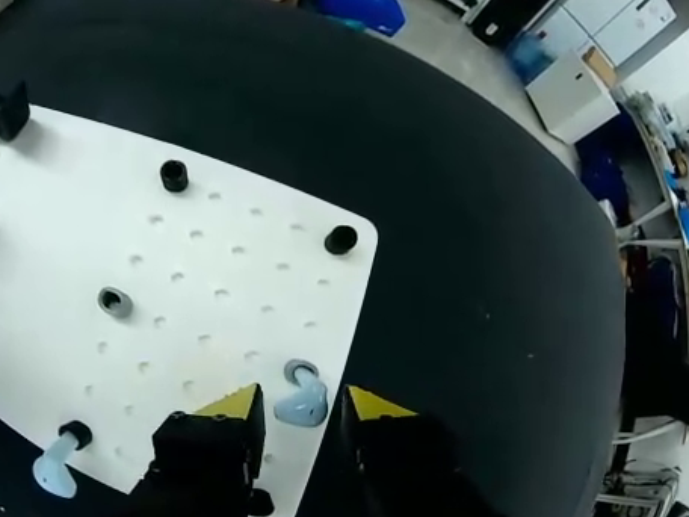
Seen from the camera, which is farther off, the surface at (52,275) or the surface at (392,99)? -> the surface at (392,99)
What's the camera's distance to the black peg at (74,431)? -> roughly 7.5cm
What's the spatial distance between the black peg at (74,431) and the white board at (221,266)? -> roughly 9.6cm
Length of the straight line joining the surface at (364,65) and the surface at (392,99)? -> roughly 3.7cm
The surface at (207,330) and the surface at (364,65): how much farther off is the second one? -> roughly 9.5cm
